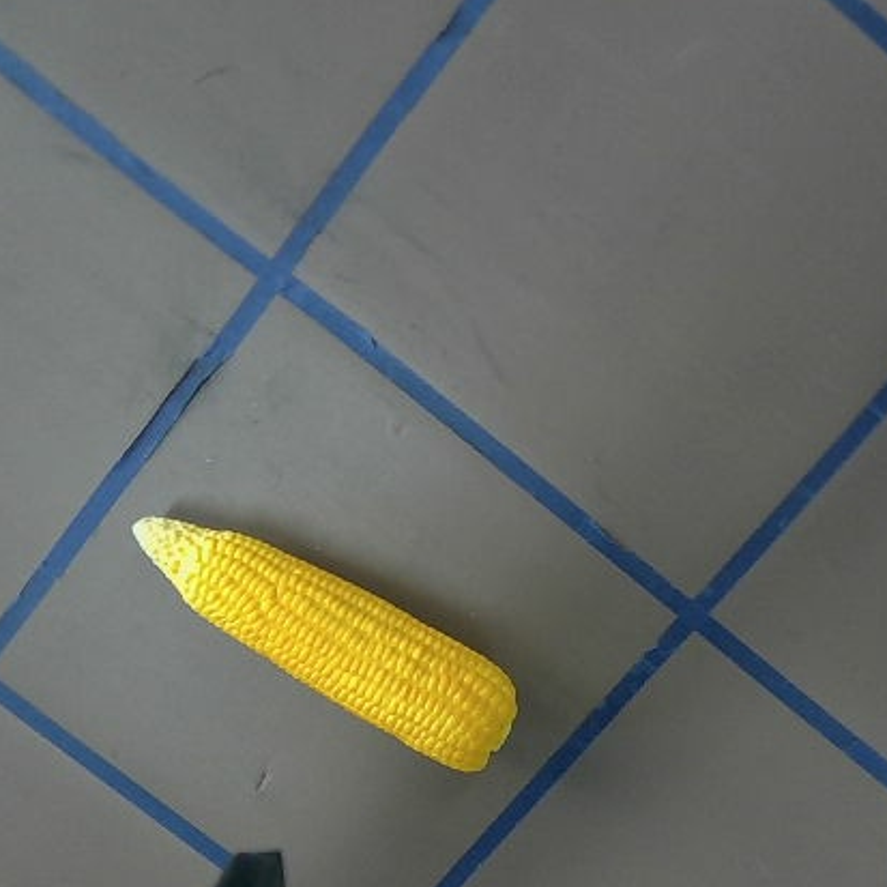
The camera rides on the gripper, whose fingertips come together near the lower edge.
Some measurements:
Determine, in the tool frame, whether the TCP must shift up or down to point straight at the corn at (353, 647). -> down
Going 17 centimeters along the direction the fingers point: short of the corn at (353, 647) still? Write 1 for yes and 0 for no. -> 1
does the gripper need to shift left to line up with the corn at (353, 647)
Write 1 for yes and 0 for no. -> 1
